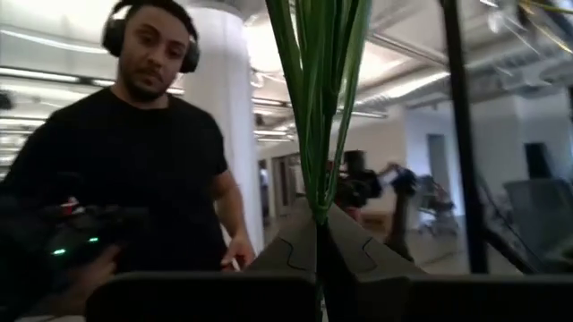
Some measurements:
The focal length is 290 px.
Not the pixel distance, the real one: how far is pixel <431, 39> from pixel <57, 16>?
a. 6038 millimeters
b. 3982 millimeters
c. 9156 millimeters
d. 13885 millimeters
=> b. 3982 millimeters
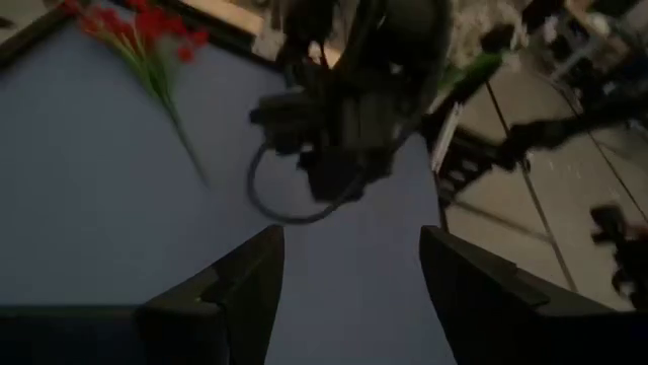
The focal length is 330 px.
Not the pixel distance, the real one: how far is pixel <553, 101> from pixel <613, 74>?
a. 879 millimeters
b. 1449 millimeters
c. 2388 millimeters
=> a. 879 millimeters
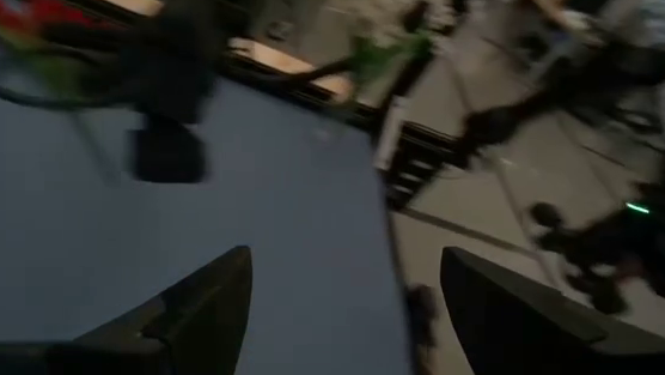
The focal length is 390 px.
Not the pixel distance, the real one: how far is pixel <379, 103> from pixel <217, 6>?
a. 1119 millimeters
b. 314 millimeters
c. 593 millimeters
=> c. 593 millimeters
